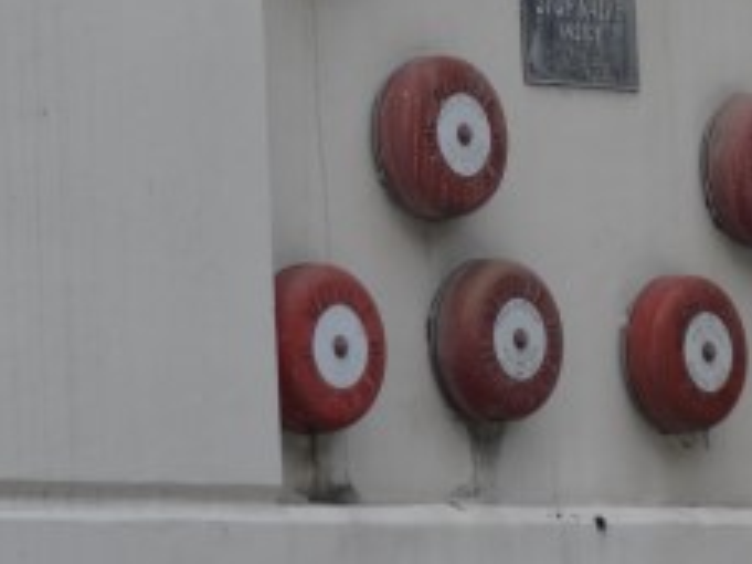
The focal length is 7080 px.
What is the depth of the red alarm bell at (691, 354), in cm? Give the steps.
Opposite edges: (683, 275), (683, 435)
Physical span ~ 28.2 cm
Span in pixels = 435 - 275 = 160 px
Depth = focal length * physical span / span in pixels = 7080 * 28.2 / 160 = 1247.8 cm
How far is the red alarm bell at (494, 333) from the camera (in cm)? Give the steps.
Opposite edges: (496, 258), (496, 427)
Physical span ~ 28.5 cm
Span in pixels = 427 - 258 = 169 px
Depth = focal length * physical span / span in pixels = 7080 * 28.5 / 169 = 1194.0 cm
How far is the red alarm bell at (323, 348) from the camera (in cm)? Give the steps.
Opposite edges: (319, 261), (330, 434)
Physical span ~ 27.9 cm
Span in pixels = sqrt((330 - 319)**2 + (434 - 261)**2) = 173 px
Depth = focal length * physical span / span in pixels = 7080 * 27.9 / 173 = 1141.8 cm
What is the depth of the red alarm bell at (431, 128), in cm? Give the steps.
Opposite edges: (439, 55), (439, 222)
Physical span ~ 28.2 cm
Span in pixels = 222 - 55 = 167 px
Depth = focal length * physical span / span in pixels = 7080 * 28.2 / 167 = 1195.5 cm
